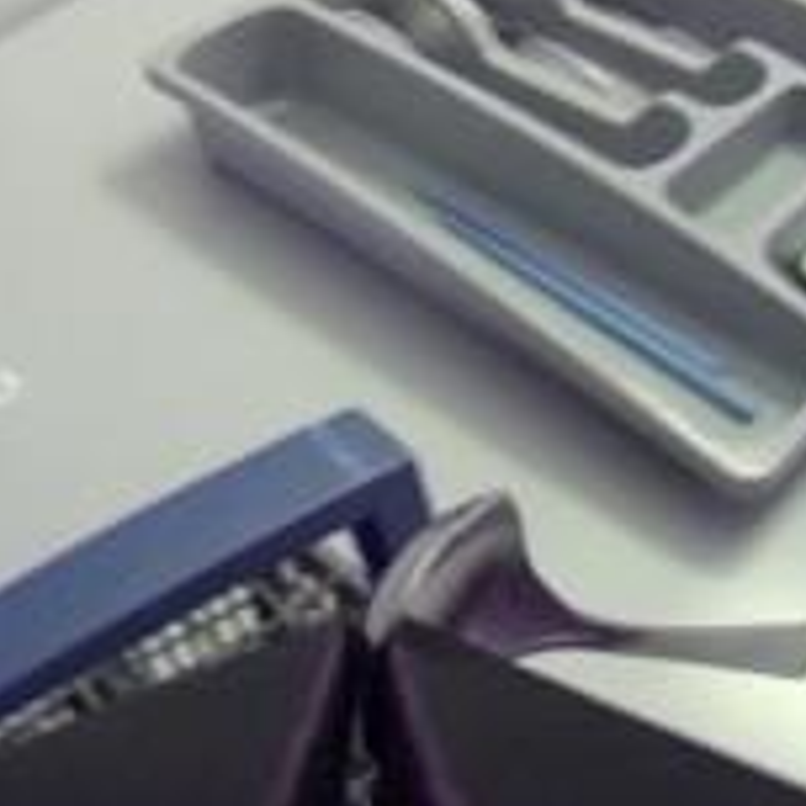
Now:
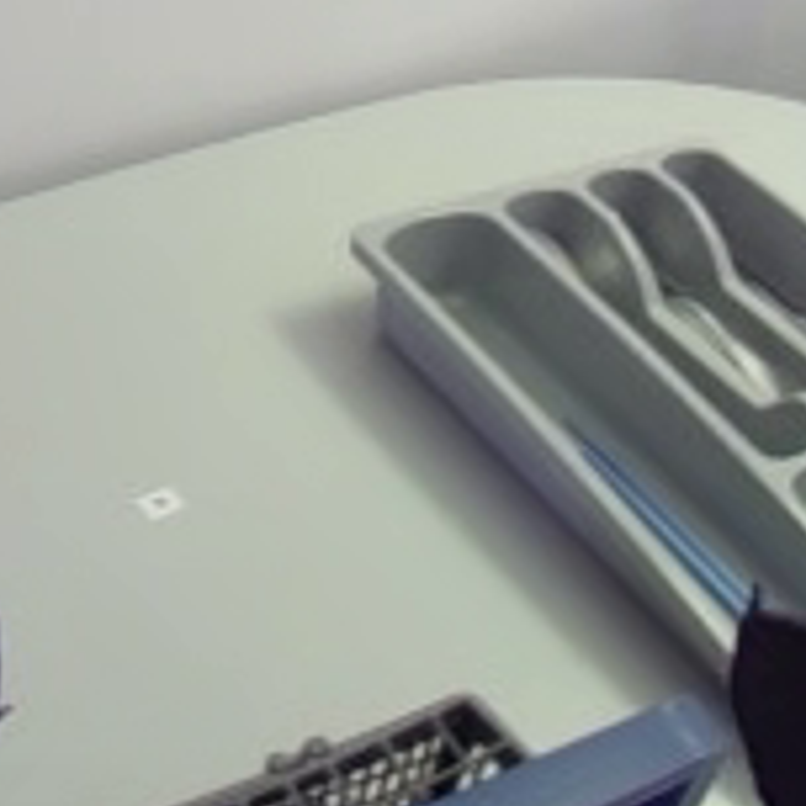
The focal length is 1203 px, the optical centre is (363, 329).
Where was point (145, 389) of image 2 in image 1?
out of view
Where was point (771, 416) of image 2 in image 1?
[635, 129]
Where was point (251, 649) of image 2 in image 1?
[109, 510]
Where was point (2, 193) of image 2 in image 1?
out of view
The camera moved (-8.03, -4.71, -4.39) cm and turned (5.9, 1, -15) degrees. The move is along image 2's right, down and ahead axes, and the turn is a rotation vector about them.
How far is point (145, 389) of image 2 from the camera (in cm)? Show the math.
Same point in image 1: out of view, so can't triangulate
Depth ≈ 60.6 cm
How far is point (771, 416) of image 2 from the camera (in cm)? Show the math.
Same point in image 1: (635, 129)
Lens distortion: too large to triangulate
Depth ≈ 60.0 cm
